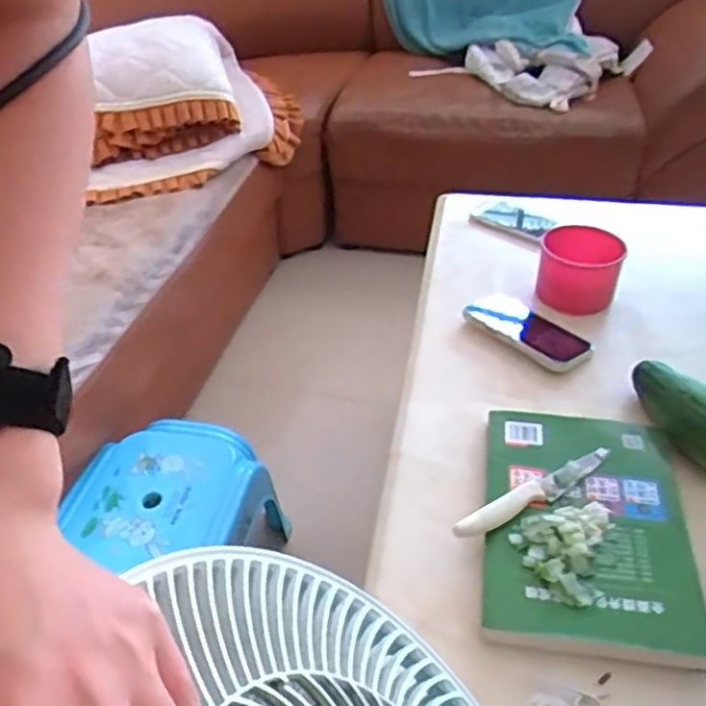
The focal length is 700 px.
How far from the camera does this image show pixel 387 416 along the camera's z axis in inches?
54.62

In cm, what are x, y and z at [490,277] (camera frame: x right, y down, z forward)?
(18.1, -10.0, 92.5)

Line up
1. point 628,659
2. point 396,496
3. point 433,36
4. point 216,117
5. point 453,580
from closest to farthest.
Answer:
point 628,659 → point 453,580 → point 396,496 → point 216,117 → point 433,36

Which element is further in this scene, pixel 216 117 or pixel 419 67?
pixel 419 67

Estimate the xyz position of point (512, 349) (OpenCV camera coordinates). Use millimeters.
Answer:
(176, -4, 771)

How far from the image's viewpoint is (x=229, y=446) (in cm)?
100.4

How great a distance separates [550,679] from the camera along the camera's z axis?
49.8cm

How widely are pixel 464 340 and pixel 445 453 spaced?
155 millimetres

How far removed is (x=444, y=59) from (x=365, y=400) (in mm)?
864

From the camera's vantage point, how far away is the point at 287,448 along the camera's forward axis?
1552 millimetres

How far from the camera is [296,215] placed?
169.7 centimetres

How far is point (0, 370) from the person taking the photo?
0.788 feet

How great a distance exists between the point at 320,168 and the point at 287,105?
211mm

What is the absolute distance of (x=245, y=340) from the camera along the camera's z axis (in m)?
1.72

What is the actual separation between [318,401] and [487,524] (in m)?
0.99

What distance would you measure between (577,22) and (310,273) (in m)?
0.81

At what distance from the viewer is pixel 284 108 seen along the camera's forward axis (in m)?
1.44

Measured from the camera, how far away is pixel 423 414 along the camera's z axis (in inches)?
29.52

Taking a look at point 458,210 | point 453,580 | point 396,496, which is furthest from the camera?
point 458,210

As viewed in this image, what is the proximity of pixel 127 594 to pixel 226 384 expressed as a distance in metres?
1.46

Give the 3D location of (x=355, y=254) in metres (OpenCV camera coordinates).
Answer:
(0.006, -0.229, 1.622)

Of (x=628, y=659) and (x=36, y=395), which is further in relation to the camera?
(x=628, y=659)
